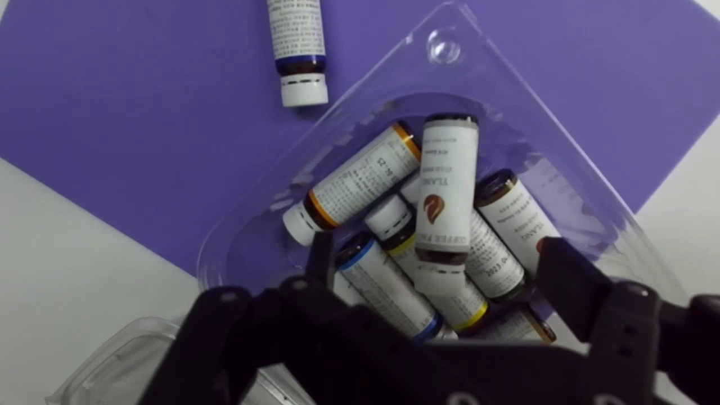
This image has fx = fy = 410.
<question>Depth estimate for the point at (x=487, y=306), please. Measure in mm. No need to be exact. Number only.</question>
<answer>212</answer>
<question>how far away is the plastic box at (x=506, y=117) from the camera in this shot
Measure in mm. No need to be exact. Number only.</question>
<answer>208</answer>
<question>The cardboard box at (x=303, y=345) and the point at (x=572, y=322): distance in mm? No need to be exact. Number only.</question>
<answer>Not visible</answer>
